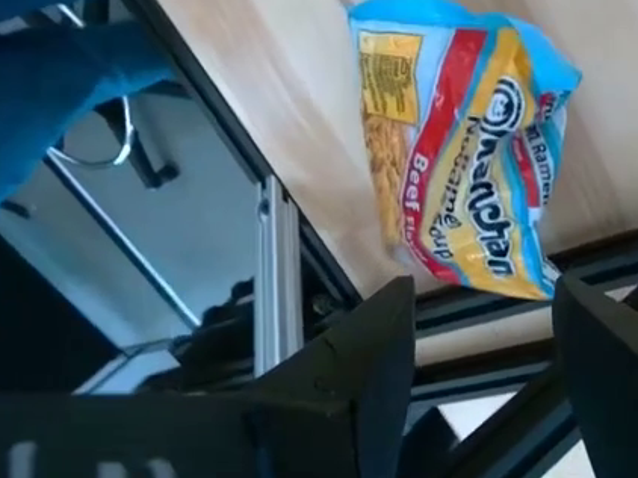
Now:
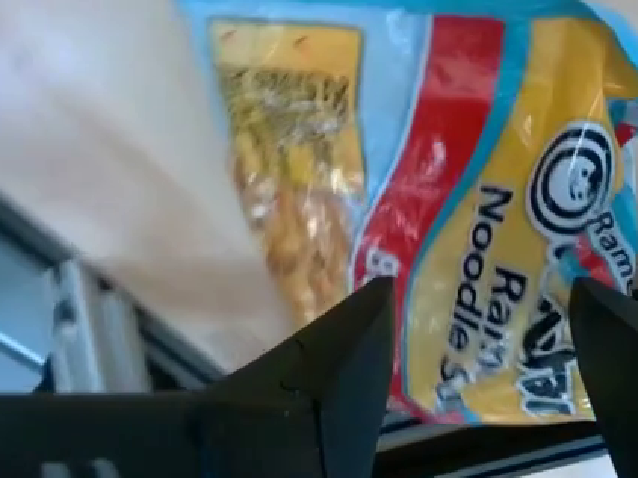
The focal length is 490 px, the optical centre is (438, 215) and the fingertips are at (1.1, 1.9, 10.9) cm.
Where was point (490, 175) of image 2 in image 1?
[471, 111]
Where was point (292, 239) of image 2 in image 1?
[383, 150]
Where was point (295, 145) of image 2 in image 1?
[389, 95]
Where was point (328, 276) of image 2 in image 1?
[396, 171]
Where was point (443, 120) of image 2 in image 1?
[452, 81]
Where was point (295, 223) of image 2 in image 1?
[385, 141]
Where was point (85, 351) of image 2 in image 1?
[271, 232]
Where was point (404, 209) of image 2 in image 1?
[433, 131]
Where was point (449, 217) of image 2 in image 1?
[452, 134]
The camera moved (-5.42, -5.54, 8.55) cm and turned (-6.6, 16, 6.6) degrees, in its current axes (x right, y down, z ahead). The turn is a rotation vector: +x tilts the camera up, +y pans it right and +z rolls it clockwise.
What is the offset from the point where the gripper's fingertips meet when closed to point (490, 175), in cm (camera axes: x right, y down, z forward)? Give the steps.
Match in image 1: (471, 111)
Lens distortion: small
Without the rotation = (471, 111) rotated by (6.6, -16, -6.6) degrees = (315, 52)
Shift in x = 315 - 490 = -175 px
Pixels from centre = 315 - 438 = -123 px
Depth = (focal length * move right - pixels from centre * move ahead) / shift = (490 * (-5.42) - (-123) * 8.55) / (-175) = (-2655.8 - (-1051.65)) / (-175) = -1604.15 / (-175) = 9.2 cm
Right of the camera = (x - centre x) * depth / focal length = (490 - 438) * 9.2 / 490 = 1.0 cm
Down from the camera = (y - centre y) * depth / focal length = (175 - 215) * 9.2 / 490 = -0.8 cm
Offset = (right, down, depth) - fingertips = (1.0, -0.8, 9.2) - (1.1, 1.9, 10.9) = (-0.1, -2.7, -1.7) cm
Is that point where the fingertips would close? no
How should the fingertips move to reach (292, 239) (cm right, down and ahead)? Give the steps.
Match in image 1: (383, 150)
Lens distortion: small
Without the rotation = (383, 150) rotated by (6.6, -16, -6.6) degrees = (221, 100)
Shift in y = 100 - 239 = -139 px
Pixels from centre = 100 - 215 = -115 px
Depth = (focal length * move down - pixels from centre * move ahead) / shift = (490 * (-5.54) - (-115) * 8.55) / (-139) = (-2714.6 - (-983.25)) / (-139) = -1731.35 / (-139) = 12.5 cm
Right of the camera = (x - centre x) * depth / focal length = (292 - 438) * 12.5 / 490 = -3.7 cm
Down from the camera = (y - centre y) * depth / focal length = (239 - 215) * 12.5 / 490 = 0.6 cm
Offset = (right, down, depth) - fingertips = (-3.7, 0.6, 12.5) - (1.1, 1.9, 10.9) = (-4.8, -1.3, 1.6) cm
Is that point where the fingertips would close? no
